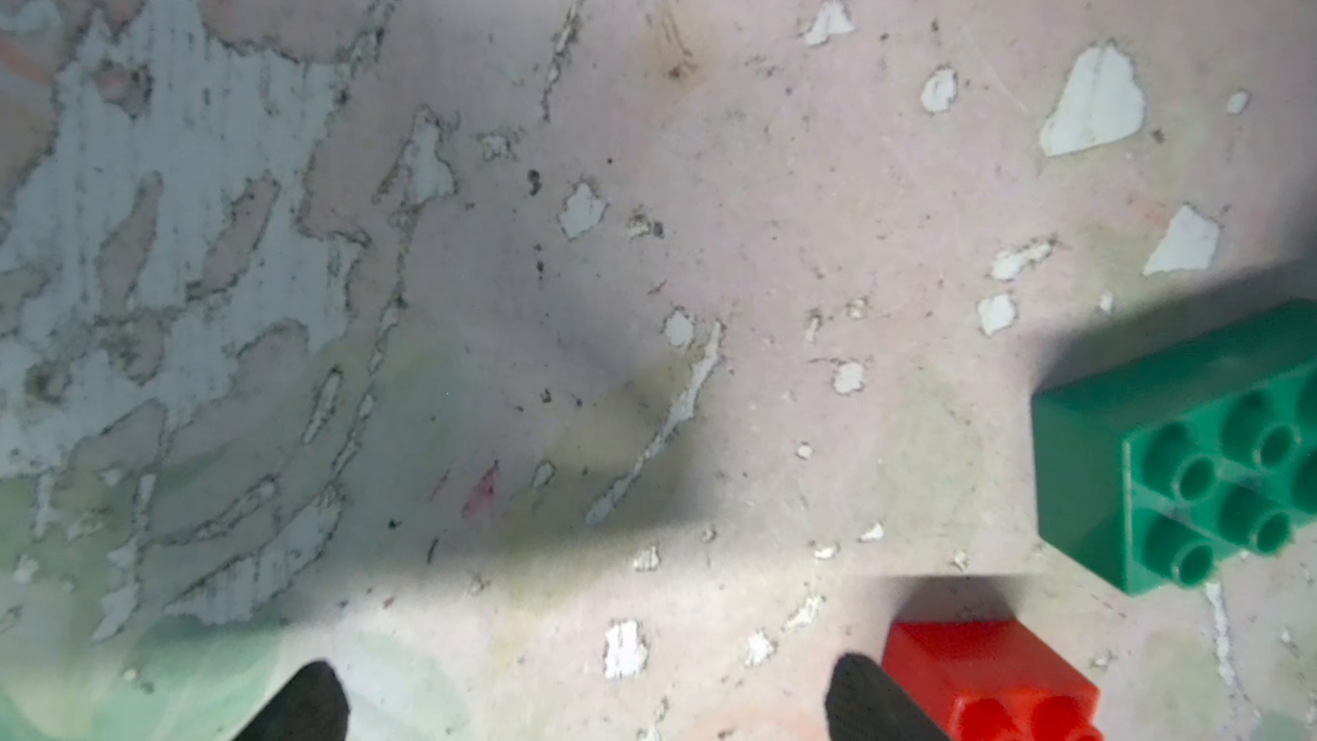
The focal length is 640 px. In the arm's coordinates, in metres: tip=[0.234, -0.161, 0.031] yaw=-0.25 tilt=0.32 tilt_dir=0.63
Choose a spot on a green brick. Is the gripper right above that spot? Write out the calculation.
Green brick: at (1242, 435)
Where the gripper would land: (562, 581)
Error right in the picture ≈ 0.114 m
Error up in the picture ≈ 0.026 m
Picture right, in the arm's axes = (cos(yaw), sin(yaw)) = (cos(-0.25), sin(-0.25)) = (0.969, -0.247)
Picture up, in the arm's axes = (-sin(yaw), cos(yaw)) = (0.247, 0.969)
Move = error right * picture right + error up * picture up = 0.114 * (0.969, -0.247) + 0.026 * (0.247, 0.969) = (0.117, -0.003) m
Target = tip + move = (0.234, -0.161) + (0.117, -0.003) = (0.351, -0.164) m
Length of the move = sqrt(0.117^2 + (-0.003)^2) = 0.117 m
Lined up (within 0.02 m)? 0.117 >= 0.02, so no
